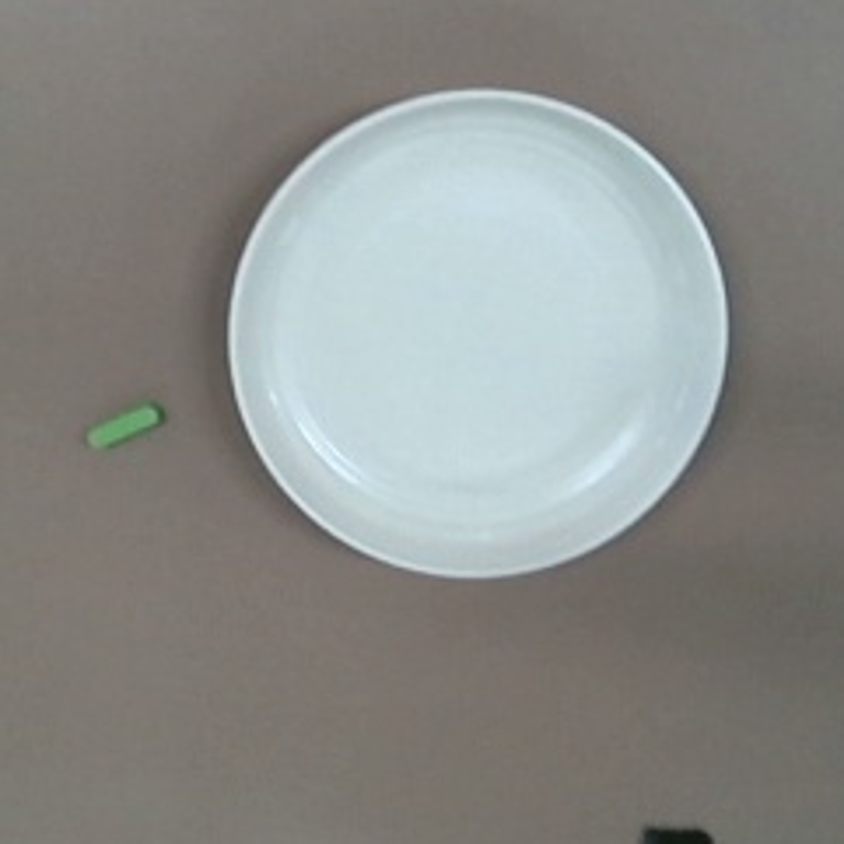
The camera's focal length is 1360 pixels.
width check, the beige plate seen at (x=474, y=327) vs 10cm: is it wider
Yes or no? yes
